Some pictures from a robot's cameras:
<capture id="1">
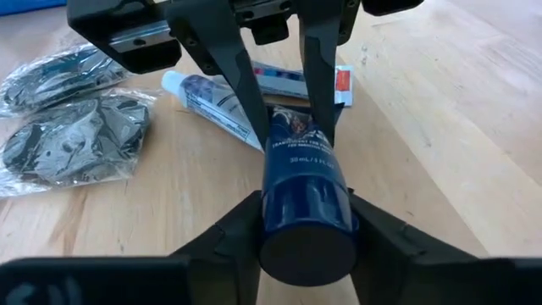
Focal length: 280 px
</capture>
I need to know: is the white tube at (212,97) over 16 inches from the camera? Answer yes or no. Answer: no
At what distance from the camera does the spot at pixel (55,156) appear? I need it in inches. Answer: 6.5 inches
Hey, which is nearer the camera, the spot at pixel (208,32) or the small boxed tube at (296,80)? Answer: the spot at pixel (208,32)
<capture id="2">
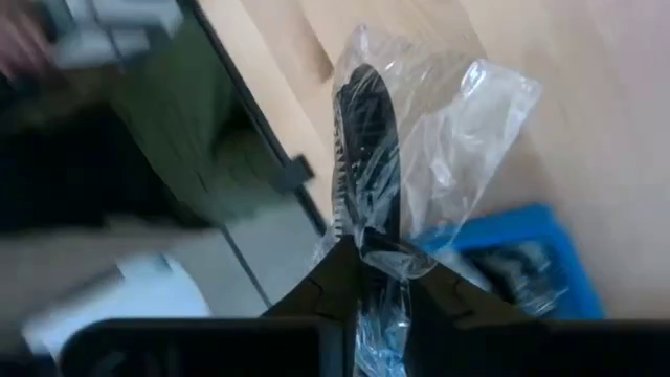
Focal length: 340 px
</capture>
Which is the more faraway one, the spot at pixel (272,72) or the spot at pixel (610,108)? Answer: the spot at pixel (272,72)
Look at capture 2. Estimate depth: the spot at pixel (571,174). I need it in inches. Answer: 7.6 inches
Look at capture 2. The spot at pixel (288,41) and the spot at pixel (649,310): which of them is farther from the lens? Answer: the spot at pixel (288,41)
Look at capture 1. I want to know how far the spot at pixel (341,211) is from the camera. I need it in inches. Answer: 3.0 inches
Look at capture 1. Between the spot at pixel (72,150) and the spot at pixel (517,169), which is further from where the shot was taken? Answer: the spot at pixel (72,150)
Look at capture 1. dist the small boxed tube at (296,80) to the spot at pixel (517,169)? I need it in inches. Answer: 5.5 inches
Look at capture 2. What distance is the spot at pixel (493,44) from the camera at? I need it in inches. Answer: 7.3 inches
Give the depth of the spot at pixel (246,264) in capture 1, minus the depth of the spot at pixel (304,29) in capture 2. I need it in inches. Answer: -7.2 inches
